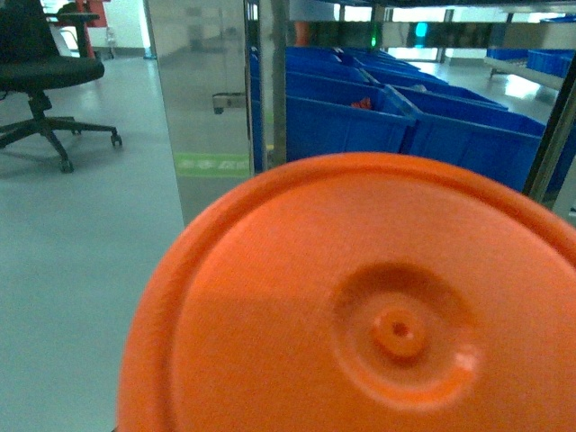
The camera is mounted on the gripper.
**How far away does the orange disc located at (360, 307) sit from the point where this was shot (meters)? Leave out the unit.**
0.08

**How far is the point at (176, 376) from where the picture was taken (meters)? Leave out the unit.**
0.08

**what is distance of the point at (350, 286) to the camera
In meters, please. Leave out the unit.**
0.08

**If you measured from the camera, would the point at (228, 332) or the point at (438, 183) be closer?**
point at (228, 332)

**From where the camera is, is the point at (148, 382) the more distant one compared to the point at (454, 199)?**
no

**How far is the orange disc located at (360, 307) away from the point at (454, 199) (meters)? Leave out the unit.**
0.04

